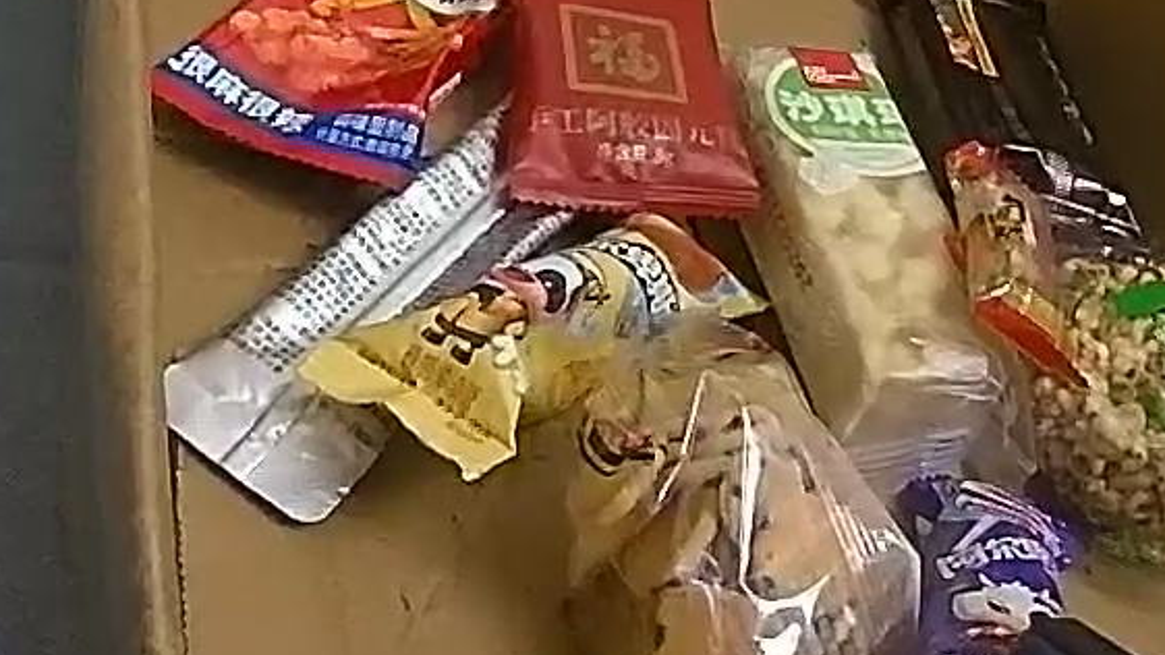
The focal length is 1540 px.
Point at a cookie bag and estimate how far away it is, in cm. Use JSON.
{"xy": [743, 593], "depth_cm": 24.0}
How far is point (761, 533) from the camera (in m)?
0.246
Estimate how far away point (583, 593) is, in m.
0.254
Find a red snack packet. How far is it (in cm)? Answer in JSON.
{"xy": [616, 79], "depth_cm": 34.8}
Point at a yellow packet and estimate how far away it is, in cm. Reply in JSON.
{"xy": [513, 349], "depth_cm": 26.8}
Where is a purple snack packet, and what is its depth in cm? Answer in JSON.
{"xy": [996, 556], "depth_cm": 26.4}
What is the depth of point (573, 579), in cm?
25.6
